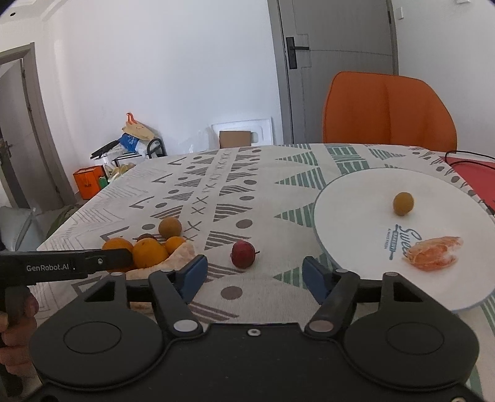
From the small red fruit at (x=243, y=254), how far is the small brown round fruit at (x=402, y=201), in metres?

Roughly 0.182 m.

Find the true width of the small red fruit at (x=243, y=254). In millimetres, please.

Somewhere near 22 mm.

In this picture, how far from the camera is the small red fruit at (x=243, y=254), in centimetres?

That's 20.4 cm.

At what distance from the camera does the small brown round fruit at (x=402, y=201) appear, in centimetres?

That's 21.9 cm.

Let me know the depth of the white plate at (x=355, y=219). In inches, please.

Depth: 8.8 in.

